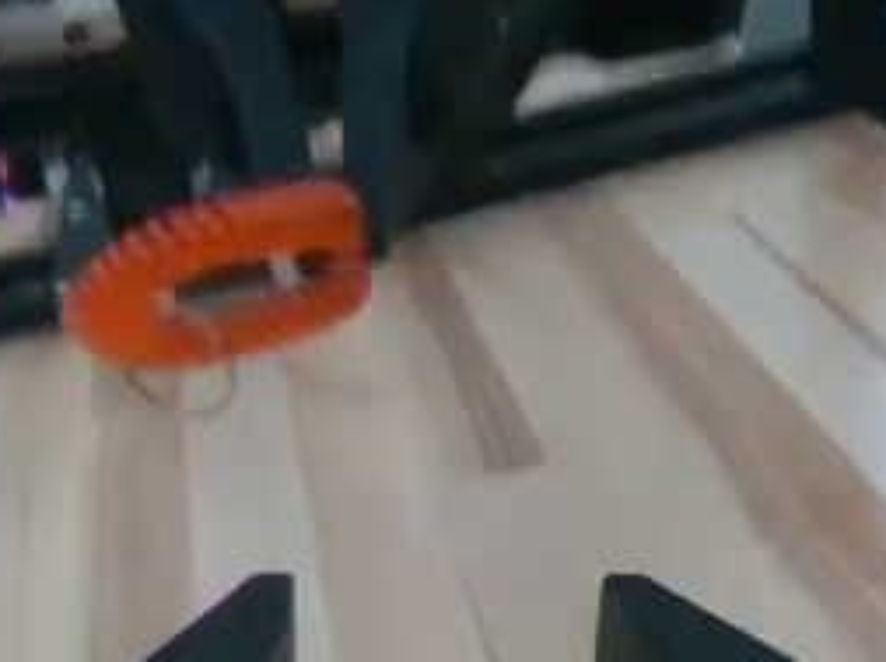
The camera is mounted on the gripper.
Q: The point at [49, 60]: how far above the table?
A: 19.8cm
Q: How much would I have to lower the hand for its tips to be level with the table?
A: 17.7cm
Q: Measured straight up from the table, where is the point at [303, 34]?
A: 19.4cm
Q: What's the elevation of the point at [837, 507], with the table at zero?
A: 0.0cm
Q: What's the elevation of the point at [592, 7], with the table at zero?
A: 18.0cm
